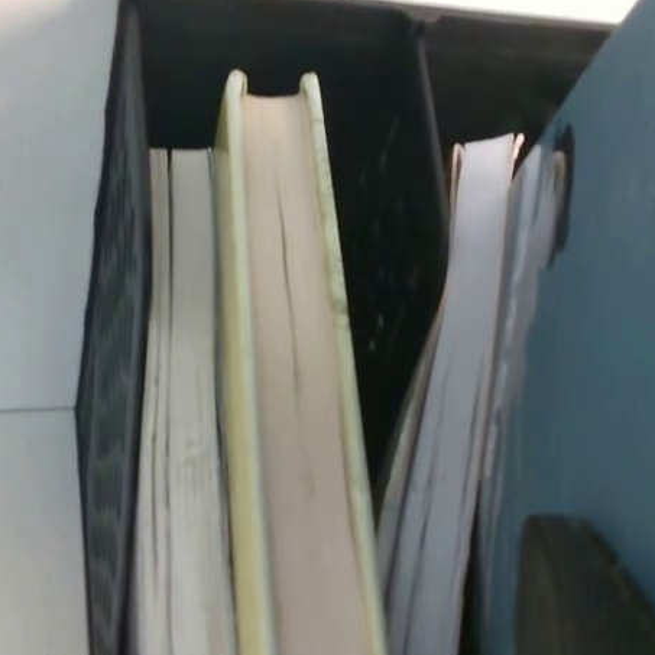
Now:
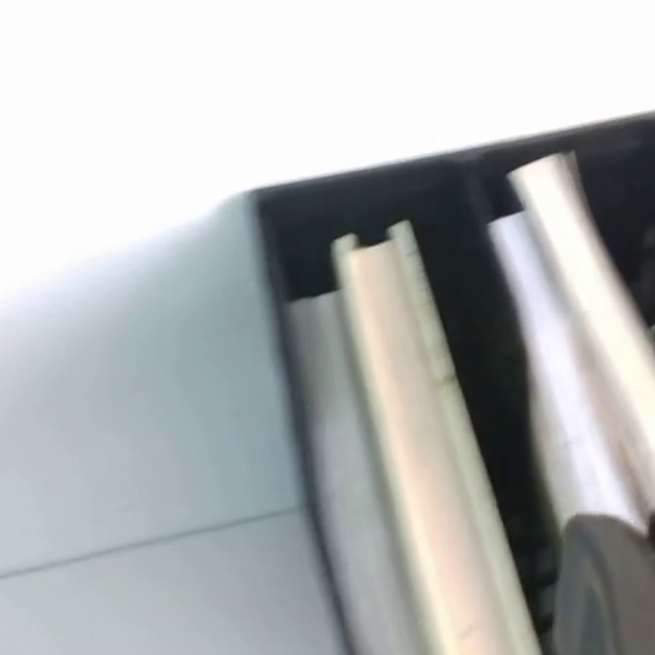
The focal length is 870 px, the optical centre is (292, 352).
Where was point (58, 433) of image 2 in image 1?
out of view
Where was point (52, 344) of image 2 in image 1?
out of view
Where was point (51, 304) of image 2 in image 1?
out of view
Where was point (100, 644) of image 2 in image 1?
out of view
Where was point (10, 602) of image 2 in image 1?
out of view
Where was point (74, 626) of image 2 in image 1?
out of view
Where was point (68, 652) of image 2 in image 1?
out of view
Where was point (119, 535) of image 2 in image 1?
out of view
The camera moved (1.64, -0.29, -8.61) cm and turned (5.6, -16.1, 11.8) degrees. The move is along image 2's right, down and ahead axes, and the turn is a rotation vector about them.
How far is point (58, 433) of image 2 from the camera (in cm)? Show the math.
Same point in image 1: out of view, so can't triangulate
Depth by eye ≈ 49.0 cm
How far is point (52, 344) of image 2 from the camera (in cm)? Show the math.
Same point in image 1: out of view, so can't triangulate
Depth by eye ≈ 43.5 cm
